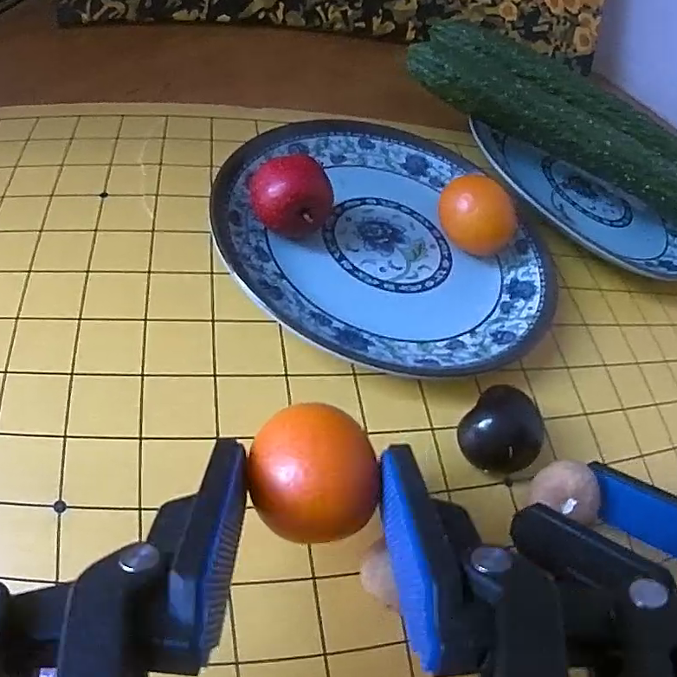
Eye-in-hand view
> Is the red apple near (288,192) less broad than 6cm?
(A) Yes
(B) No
(A)
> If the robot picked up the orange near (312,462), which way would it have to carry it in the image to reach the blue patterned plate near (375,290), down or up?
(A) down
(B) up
(B)
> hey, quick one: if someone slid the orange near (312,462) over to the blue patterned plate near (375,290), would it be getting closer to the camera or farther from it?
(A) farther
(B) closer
(A)
